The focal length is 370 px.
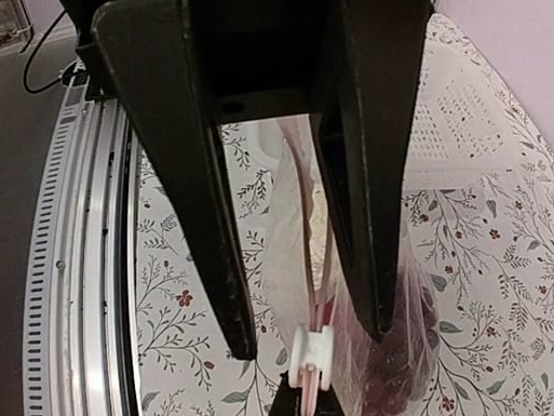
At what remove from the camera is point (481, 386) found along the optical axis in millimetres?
342

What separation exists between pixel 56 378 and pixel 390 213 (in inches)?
16.59

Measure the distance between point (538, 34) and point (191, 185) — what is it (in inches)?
29.83

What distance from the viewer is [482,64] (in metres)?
0.675

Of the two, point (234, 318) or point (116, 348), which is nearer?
point (234, 318)

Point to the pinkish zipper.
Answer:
[308, 262]

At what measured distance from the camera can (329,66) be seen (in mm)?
88

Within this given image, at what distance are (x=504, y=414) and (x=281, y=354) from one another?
0.273m

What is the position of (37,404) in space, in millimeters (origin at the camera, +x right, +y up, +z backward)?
(-272, -221, -314)

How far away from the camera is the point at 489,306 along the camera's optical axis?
0.394m

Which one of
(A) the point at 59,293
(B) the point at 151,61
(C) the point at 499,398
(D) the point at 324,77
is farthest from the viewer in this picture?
(A) the point at 59,293

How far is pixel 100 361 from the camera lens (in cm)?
35.0

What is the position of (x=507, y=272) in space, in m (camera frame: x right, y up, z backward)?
(0.304, -0.089, -0.418)

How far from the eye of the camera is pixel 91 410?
0.321 meters

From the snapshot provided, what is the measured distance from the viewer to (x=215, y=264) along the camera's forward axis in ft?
0.234

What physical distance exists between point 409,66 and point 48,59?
0.817m

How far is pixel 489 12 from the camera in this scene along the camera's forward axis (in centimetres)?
63.5

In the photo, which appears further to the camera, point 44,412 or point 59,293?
point 59,293
